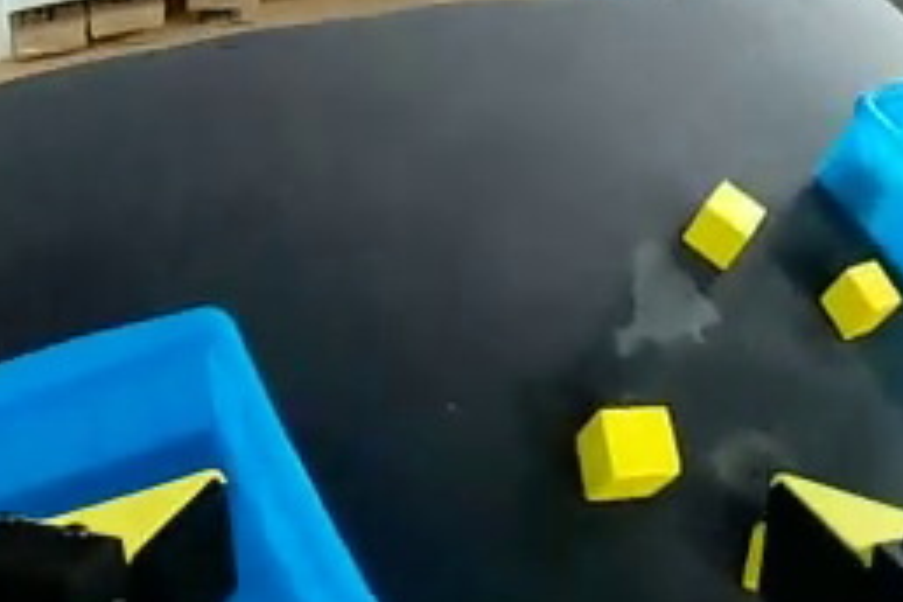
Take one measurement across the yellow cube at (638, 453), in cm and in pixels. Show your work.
True size ≈ 4.0 cm
Edges: (579, 453), (677, 453)
Apparent size = 677 - 579 = 98 px
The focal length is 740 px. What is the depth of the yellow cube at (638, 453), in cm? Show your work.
Depth = focal length × true size / apparent size = 740 × 4.0 / 98 = 30.2 cm
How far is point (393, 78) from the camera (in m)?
0.428
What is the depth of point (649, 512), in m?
0.291
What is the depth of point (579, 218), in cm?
39.2
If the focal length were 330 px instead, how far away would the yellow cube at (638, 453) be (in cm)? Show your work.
Depth = focal length × true size / apparent size = 330 × 4.0 / 98 = 13.5 cm
